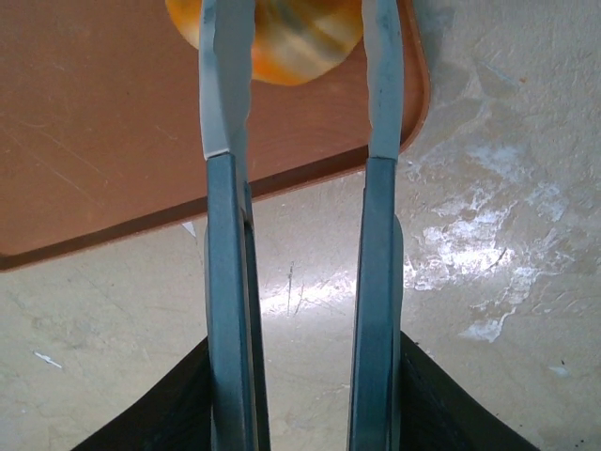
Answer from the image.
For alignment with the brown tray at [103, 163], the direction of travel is left.
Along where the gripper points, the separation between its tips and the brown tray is 16 cm.
